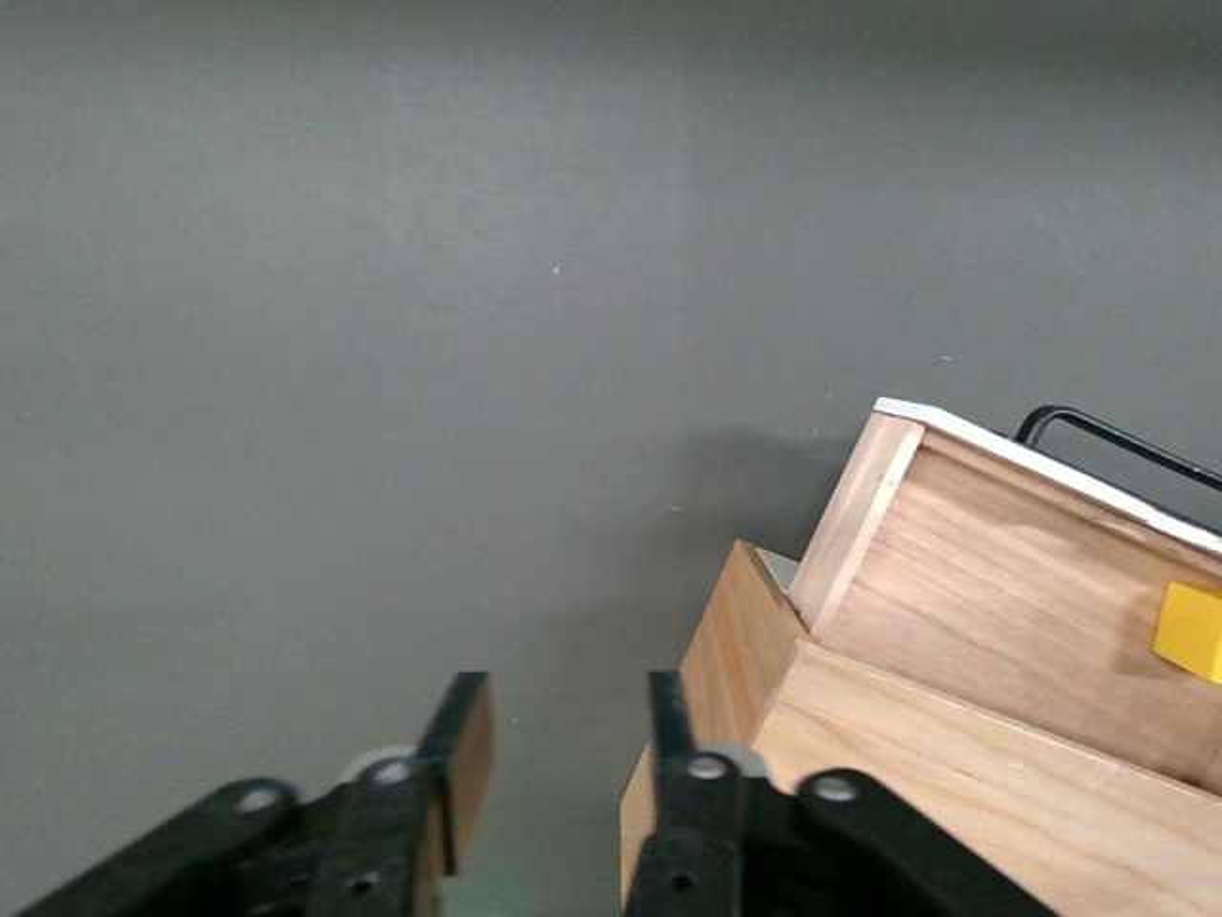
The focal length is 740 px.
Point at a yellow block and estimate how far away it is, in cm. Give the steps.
Location: (1190, 621)
Edge pixels: (1187, 585), (1187, 669)
Apparent size = 669 - 585 = 84 px
Physical size: about 5.0 cm
Depth = focal length * physical size / apparent size = 740 * 5.0 / 84 = 44.0 cm
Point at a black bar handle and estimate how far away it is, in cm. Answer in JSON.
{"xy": [1037, 421], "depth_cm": 42.1}
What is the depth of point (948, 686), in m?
0.469
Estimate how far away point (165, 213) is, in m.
0.538
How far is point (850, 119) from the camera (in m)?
0.529
